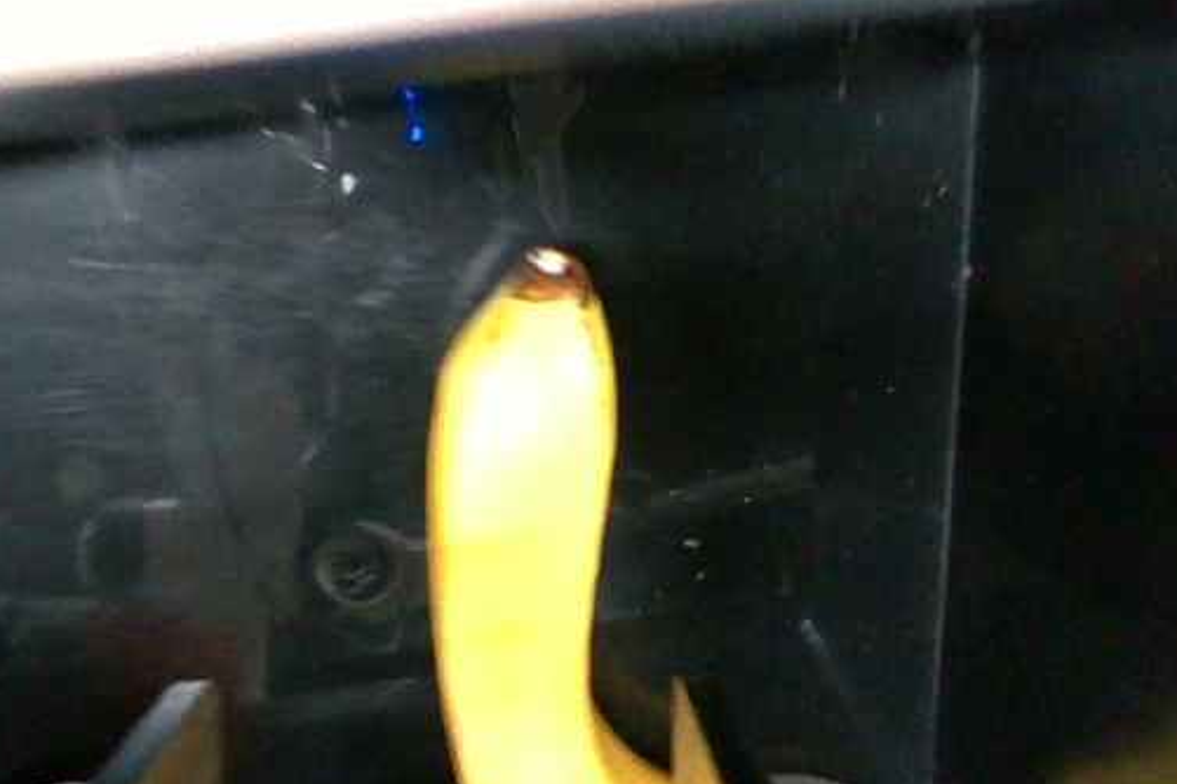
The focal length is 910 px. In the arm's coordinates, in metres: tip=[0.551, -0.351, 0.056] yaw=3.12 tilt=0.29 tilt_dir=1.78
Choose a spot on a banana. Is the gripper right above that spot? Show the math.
Banana: pixel (520, 569)
Where the gripper would land: (448, 607)
Gap right in the picture: about 0.016 m
Gap up in the picture: about 0.008 m
Picture right, in the arm's axes = (cos(yaw), sin(yaw)) = (cos(3.12), sin(3.12)) = (-1.000, 0.022)
Picture up, in the arm's axes = (-sin(yaw), cos(yaw)) = (-0.022, -1.000)
Move = gap right * picture right + gap up * picture up = 0.016 * (-1.000, 0.022) + 0.008 * (-0.022, -1.000) = (-0.016, -0.008) m
New position = tip + move = (0.551, -0.351) + (-0.016, -0.008) = (0.535, -0.359) m
Distance to move = sqrt((-0.016)^2 + (-0.008)^2) = 0.018 m
Lined up (within 0.02 m)? 0.018 < 0.02, so yes
